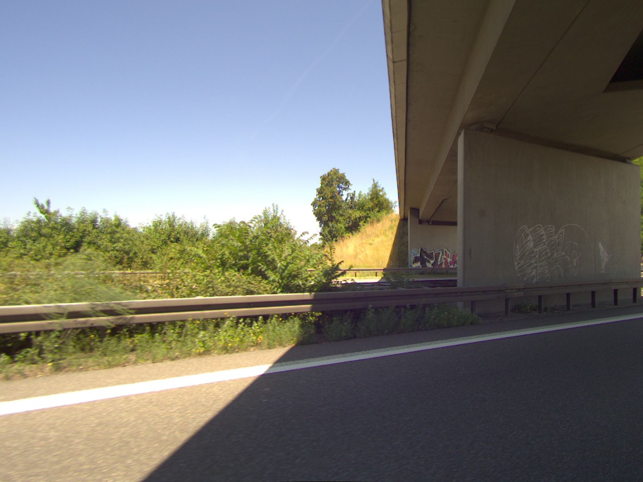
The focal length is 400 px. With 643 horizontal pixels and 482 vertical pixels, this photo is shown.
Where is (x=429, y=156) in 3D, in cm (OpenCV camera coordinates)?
(501, -377, 1835)

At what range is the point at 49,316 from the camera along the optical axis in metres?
4.79

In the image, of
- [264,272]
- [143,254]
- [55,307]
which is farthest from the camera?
[143,254]

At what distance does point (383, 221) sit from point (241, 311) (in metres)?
42.3

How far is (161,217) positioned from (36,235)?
821 cm

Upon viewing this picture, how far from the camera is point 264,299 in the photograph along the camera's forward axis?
6.20 metres

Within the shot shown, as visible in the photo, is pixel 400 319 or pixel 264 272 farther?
pixel 264 272

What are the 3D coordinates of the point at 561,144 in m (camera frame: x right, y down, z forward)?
(7.90, -3.05, 12.97)

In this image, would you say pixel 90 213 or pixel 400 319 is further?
pixel 90 213

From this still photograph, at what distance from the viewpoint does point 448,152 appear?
13.7m

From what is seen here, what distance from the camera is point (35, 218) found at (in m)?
27.6

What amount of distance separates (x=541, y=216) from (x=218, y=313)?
9826 millimetres

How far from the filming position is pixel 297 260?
21.5ft

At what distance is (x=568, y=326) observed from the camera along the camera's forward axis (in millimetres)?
7396

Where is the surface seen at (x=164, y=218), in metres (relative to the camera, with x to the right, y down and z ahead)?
(-12.17, -1.65, 30.78)

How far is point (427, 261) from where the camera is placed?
126ft

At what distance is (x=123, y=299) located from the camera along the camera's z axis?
5.19 m

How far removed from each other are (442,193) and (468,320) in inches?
658

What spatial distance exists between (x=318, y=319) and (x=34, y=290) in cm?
431

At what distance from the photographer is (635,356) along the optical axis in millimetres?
5391

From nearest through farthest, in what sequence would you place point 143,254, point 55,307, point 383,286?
point 55,307 < point 383,286 < point 143,254

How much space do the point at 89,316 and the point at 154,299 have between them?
766 millimetres

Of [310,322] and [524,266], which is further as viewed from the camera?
[524,266]
